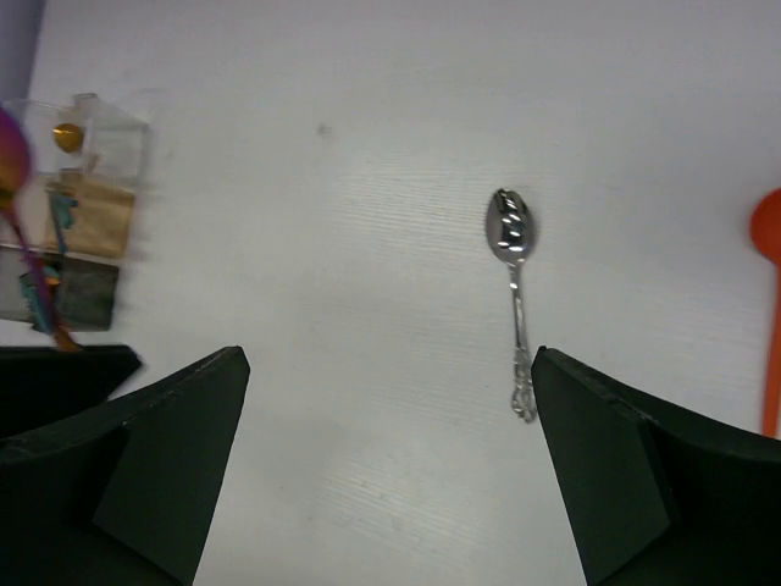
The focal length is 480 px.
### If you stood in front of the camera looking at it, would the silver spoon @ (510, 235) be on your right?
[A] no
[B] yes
A

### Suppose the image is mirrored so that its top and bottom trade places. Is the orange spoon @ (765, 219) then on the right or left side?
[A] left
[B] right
B

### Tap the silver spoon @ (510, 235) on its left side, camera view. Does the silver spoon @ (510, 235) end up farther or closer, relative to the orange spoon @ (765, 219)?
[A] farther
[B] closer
B

